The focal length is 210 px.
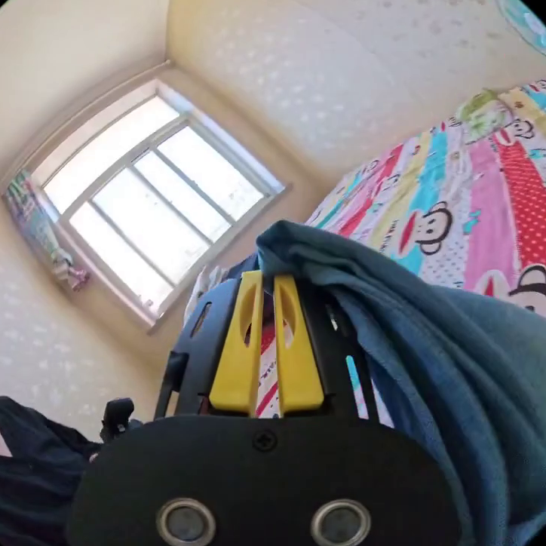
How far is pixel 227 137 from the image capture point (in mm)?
1911

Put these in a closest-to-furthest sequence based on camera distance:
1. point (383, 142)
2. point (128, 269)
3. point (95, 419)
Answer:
point (95, 419) < point (383, 142) < point (128, 269)

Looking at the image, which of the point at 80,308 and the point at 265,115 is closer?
the point at 80,308

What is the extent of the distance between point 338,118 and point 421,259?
4.857 feet

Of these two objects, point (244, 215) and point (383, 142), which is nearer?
point (383, 142)

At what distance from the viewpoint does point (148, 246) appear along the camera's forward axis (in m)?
1.744

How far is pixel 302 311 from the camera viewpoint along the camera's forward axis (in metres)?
0.092

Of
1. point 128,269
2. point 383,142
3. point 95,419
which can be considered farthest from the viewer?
point 128,269

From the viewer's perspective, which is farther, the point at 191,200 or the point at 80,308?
the point at 191,200

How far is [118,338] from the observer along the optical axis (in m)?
1.451

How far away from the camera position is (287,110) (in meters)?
1.561

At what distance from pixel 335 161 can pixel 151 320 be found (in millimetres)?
2138

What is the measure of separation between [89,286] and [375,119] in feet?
8.431

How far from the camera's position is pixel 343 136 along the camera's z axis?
145.9 centimetres

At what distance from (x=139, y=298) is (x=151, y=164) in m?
1.357

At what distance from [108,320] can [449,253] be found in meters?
2.107

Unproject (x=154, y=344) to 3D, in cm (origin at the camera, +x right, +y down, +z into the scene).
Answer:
(-101.0, 60.7, 157.7)

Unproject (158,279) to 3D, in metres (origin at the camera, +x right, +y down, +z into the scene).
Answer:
(-1.045, 0.053, 1.762)

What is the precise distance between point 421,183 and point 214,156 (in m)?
2.058

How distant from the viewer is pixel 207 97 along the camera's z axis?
69.27 inches

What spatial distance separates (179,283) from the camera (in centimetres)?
177.5

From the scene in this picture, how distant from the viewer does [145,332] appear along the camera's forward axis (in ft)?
5.095

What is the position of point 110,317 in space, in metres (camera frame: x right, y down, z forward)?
(-1.364, 0.363, 1.434)
